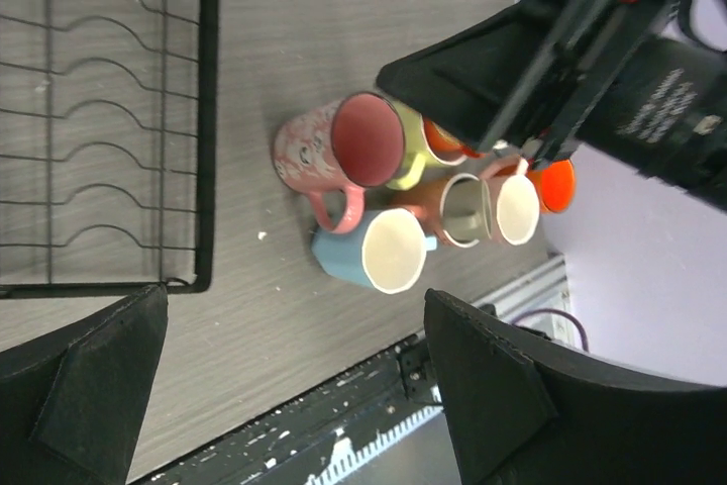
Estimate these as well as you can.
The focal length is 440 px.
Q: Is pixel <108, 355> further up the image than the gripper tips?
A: No.
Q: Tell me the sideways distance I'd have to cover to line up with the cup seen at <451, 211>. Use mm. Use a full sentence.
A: In the left-right direction, the cup seen at <451, 211> is displaced from the claw by 163 millimeters to the right.
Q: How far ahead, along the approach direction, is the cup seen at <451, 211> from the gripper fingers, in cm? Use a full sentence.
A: The fingertips would come level with the cup seen at <451, 211> after a forward move of 24.4 centimeters.
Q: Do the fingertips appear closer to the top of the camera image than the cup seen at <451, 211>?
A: No.
